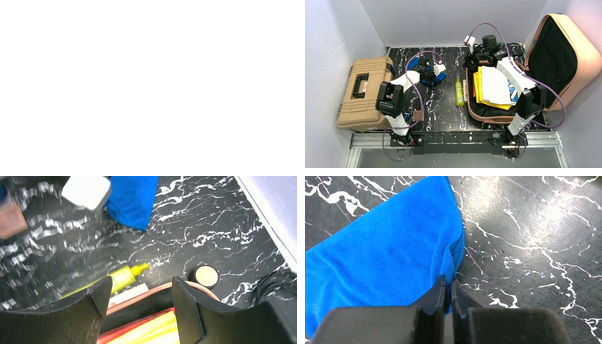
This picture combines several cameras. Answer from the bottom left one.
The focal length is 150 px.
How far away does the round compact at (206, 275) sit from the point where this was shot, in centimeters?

32.7 cm

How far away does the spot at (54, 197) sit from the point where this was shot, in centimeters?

40.6 cm

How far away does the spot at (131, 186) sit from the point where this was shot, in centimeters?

40.2 cm

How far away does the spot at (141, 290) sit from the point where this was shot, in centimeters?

33.3 cm

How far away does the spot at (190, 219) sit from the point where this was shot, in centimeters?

40.2 cm

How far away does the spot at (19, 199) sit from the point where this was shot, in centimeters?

40.3 cm

